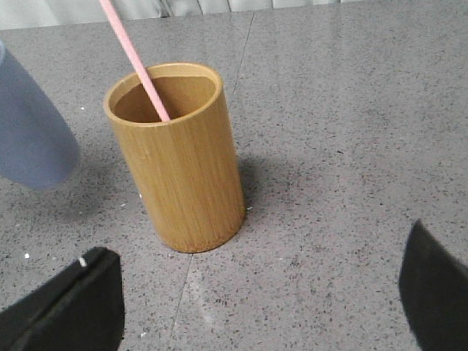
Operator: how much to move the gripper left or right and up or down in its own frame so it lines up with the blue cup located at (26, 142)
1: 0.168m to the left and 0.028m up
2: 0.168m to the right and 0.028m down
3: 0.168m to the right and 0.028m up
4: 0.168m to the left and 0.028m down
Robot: 4
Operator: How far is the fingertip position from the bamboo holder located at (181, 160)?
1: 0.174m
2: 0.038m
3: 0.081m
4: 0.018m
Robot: 1
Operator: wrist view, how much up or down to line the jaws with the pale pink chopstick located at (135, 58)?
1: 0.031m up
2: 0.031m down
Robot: 1
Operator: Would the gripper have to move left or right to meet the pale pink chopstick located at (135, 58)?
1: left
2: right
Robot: 1
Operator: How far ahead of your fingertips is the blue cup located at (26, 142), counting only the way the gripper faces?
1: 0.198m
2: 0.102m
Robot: 1
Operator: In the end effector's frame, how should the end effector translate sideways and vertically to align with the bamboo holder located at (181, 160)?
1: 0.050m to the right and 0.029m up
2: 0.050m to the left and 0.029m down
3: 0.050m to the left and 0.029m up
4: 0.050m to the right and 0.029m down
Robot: 2
